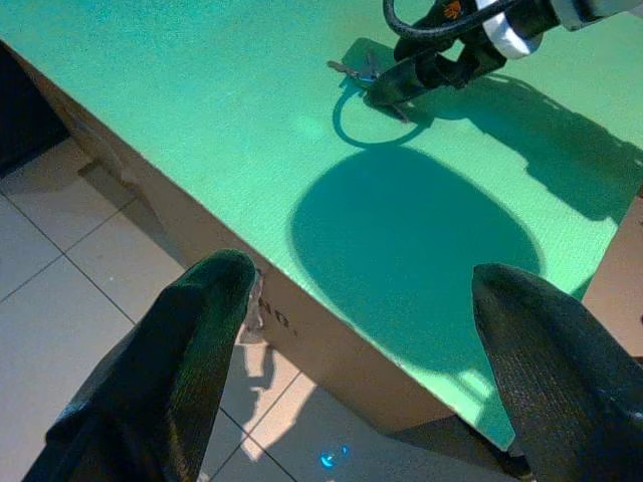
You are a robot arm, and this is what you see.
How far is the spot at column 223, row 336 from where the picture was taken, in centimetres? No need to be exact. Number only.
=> 8
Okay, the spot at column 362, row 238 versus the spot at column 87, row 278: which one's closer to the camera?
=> spot at column 362, row 238
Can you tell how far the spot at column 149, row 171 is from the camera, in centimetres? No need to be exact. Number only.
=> 29
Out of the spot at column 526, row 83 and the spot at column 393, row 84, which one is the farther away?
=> spot at column 526, row 83
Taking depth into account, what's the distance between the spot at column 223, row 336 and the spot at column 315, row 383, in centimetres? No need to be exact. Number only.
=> 67
